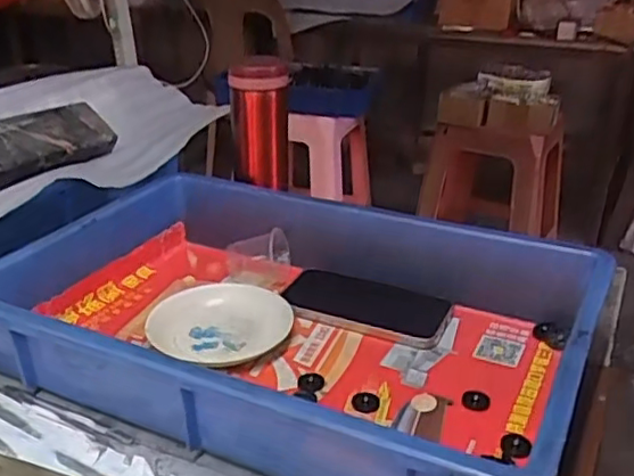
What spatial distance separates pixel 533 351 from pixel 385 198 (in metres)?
2.022

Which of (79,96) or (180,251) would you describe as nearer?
(180,251)

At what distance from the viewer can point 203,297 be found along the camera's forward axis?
59.8cm

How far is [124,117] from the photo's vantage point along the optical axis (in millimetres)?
790

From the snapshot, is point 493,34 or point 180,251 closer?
point 180,251

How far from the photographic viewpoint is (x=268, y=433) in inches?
15.97

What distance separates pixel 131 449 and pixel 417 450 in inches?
8.28

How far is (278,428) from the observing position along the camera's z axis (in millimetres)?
398

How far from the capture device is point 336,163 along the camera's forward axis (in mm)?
1872

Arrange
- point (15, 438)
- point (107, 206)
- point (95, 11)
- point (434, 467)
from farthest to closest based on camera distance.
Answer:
point (95, 11), point (107, 206), point (15, 438), point (434, 467)

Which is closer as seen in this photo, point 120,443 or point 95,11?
point 120,443

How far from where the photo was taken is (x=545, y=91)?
1558 millimetres

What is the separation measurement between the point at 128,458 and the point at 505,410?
0.860 feet

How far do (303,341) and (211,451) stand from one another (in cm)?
14.2

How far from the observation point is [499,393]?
0.508 metres

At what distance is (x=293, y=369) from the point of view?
536mm

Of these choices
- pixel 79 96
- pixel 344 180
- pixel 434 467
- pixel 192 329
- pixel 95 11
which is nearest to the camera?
pixel 434 467

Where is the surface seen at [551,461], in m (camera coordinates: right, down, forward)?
(0.116, 0.111, 0.345)

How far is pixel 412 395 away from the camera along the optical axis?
0.508 metres

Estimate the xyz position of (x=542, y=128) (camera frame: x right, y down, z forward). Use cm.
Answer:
(46.9, -22.8, 148.5)

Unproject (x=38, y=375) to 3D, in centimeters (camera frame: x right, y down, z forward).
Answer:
(-20.5, 10.1, 50.6)

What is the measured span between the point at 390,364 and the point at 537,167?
1.176 meters

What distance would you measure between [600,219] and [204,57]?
3.985 feet
